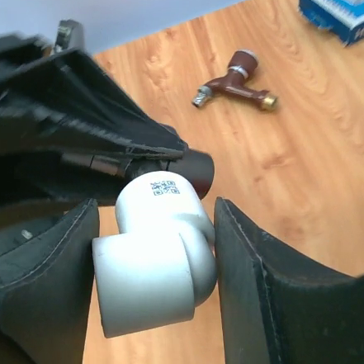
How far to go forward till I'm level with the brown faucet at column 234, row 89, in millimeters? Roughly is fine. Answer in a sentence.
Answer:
Moving straight along its axis, the tool tip reaches the level of the brown faucet at column 234, row 89 after 309 mm.
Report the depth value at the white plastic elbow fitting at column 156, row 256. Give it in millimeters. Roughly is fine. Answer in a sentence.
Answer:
From the viewpoint of this photo, the white plastic elbow fitting at column 156, row 256 is 112 mm away.
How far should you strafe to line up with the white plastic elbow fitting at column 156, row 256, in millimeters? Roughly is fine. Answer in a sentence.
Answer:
Centering the tool tip on the white plastic elbow fitting at column 156, row 256 calls for a sideways translation of 6 mm to the right.
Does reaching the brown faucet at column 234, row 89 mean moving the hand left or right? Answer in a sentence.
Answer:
In this image, the brown faucet at column 234, row 89 sits on the gripper's right.
